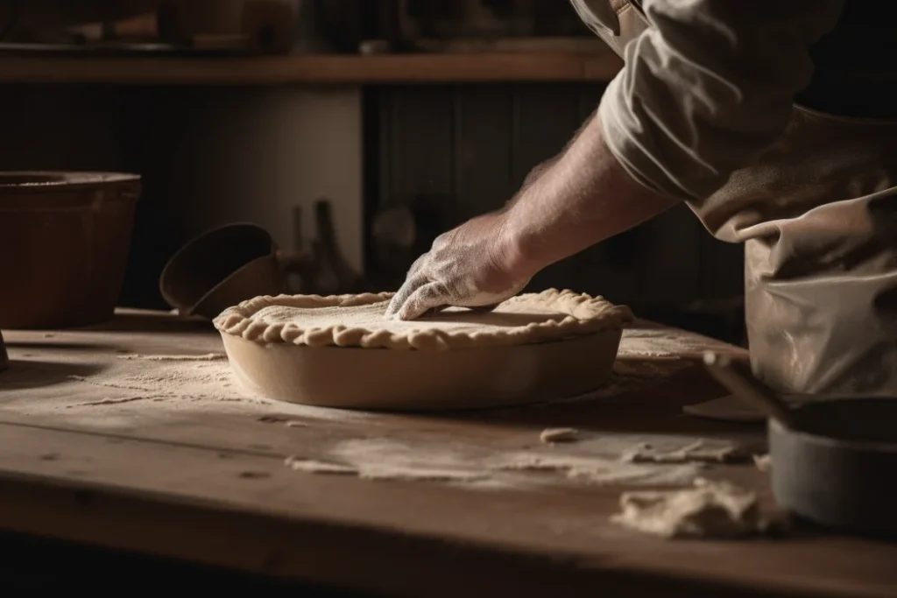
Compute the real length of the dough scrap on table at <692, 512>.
approximately 82 mm
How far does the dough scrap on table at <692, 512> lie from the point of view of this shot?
approximately 1000 mm
